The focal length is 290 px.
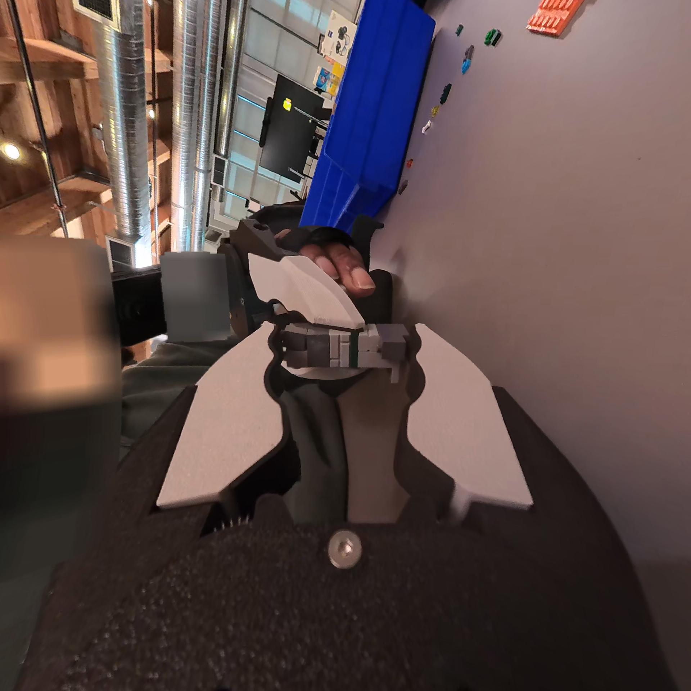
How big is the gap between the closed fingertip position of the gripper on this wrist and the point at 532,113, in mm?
180

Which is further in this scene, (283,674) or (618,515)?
(618,515)

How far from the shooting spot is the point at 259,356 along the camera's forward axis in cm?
10.4

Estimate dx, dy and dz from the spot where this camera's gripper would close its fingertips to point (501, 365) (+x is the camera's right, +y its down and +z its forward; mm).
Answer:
(78, 19, 2)

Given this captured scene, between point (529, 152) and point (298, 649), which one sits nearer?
point (298, 649)

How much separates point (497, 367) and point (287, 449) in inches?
4.71

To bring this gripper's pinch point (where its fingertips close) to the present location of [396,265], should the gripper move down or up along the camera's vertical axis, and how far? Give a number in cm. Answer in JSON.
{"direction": "up", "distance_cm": 7.9}

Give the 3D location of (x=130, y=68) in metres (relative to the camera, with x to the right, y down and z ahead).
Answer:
(-2.015, -2.592, 2.717)

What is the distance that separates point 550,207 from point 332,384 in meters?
0.272

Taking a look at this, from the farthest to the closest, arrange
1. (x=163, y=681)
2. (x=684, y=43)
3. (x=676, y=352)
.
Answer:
1. (x=684, y=43)
2. (x=676, y=352)
3. (x=163, y=681)

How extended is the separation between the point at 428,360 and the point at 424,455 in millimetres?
40

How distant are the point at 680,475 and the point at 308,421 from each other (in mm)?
288

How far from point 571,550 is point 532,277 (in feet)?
0.416

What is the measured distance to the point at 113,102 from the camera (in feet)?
9.282

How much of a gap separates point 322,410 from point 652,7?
1.149ft

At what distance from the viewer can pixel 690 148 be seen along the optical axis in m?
0.098

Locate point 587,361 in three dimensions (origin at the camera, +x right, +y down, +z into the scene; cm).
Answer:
(9.2, 0.6, 11.0)

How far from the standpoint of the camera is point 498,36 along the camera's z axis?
0.790 feet

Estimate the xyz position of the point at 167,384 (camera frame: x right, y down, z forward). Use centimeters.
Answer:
(-22.3, 4.9, 36.4)

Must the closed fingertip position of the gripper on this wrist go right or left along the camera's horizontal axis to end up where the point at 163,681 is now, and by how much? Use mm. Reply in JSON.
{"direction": "left", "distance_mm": 23}

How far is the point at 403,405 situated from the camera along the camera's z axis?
0.220 metres

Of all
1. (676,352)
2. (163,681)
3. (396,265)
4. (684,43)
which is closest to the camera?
(163,681)

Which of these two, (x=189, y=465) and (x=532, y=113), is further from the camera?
(x=532, y=113)

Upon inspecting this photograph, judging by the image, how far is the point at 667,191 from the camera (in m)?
0.101

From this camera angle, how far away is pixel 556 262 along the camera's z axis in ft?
0.440

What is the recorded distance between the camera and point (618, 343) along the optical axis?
10.2cm

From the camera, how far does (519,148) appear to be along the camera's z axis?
18.1 cm
